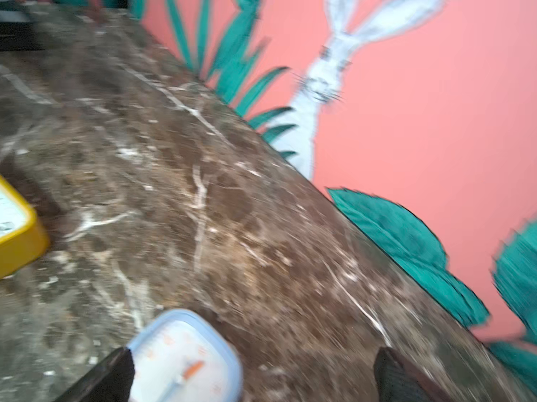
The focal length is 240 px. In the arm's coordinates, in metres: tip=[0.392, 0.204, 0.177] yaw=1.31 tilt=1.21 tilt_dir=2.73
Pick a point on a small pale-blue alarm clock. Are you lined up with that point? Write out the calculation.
Small pale-blue alarm clock: at (183, 372)
Going straight down, the gripper lands at: (195, 400)
Offset right in the image ≈ -0.012 m
Offset up in the image ≈ 0.017 m
Image right, in the arm's axes = (cos(yaw), sin(yaw)) = (cos(1.31), sin(1.31)) = (0.258, 0.966)
Image up, in the arm's axes = (-sin(yaw), cos(yaw)) = (-0.966, 0.258)
Move = offset right · image right + offset up · image up = -0.012 · (0.258, 0.966) + 0.017 · (-0.966, 0.258) = (-0.020, -0.007) m
Goal = tip + move = (0.392, 0.204) + (-0.020, -0.007) = (0.372, 0.197) m
Distance to move = √((-0.020)² + (-0.007)²) = 0.021 m
Lined up (within 0.02 m)? 0.021 ≥ 0.02, so no
